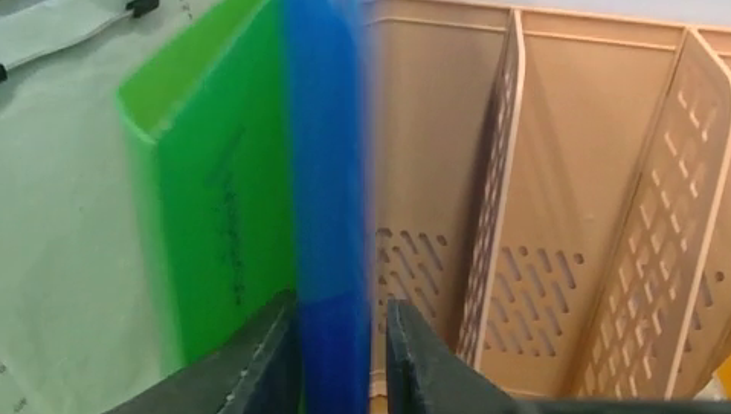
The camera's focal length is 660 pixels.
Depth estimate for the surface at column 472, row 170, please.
361 mm
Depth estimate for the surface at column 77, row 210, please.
214 mm
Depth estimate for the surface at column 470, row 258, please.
390 mm
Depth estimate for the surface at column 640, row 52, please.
314 mm
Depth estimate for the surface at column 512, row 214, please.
372 mm
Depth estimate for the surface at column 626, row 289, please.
346 mm
